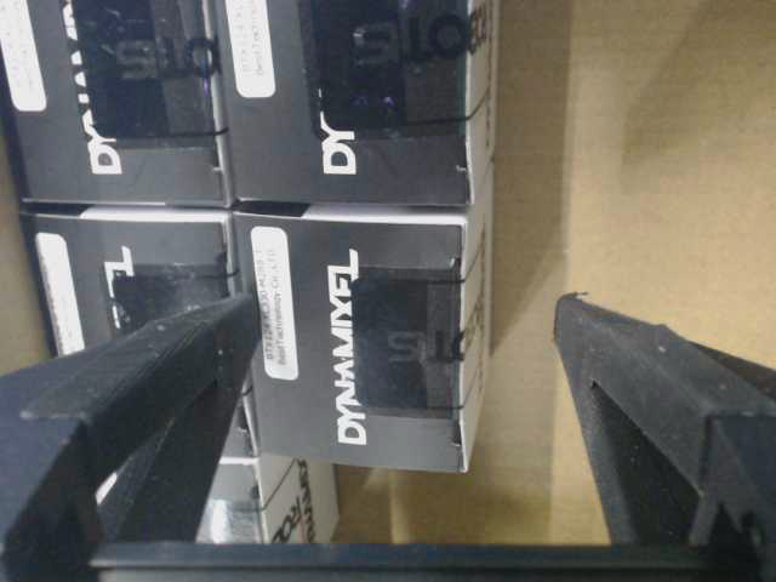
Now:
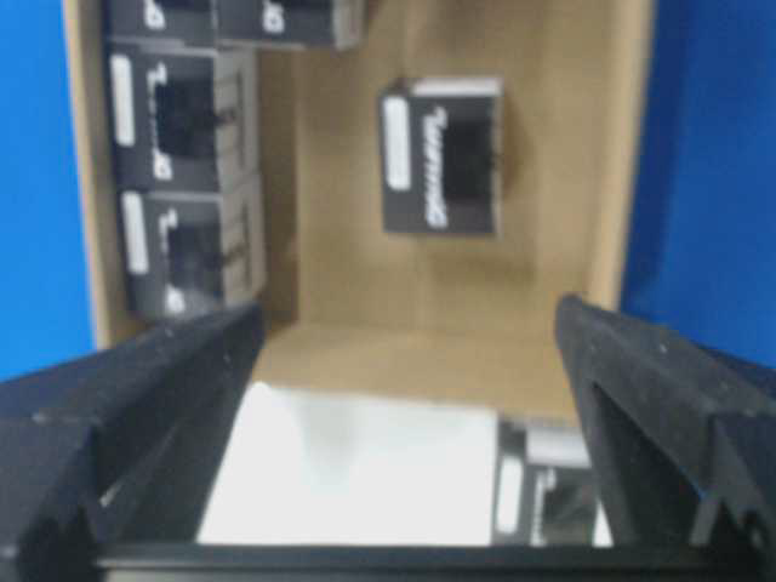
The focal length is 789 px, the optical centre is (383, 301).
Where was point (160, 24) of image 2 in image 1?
[117, 163]
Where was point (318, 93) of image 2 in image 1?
hidden
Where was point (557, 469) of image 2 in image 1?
out of view
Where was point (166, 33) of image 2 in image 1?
[129, 178]
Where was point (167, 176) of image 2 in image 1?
hidden
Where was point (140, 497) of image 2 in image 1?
on the gripper
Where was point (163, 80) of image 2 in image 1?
[132, 263]
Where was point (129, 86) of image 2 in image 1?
[73, 274]
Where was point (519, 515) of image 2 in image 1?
out of view
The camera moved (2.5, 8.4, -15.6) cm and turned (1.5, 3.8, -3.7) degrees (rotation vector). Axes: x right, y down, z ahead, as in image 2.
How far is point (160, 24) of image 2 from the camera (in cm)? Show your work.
Match in image 1: (117, 163)
Lens distortion: small
Corrected for the turn = (117, 163) rotated by (-1.5, -3.8, 3.7) degrees = (68, 162)
Disparity in y = 162 − 24 = 138 px
Pixels from centre = 162 − 301 = -139 px
Depth = (focal length × move down − pixels from centre × move ahead) / disparity = (789 × 8.4 − (-139) × (-15.6)) / 138 = (6627.6 − 2168.4) / 138 = 4459.2 / 138 = 32.3 cm
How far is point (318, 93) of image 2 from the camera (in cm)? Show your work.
Match in image 1: hidden, so can't triangulate
Depth by eye ≈ 37.1 cm
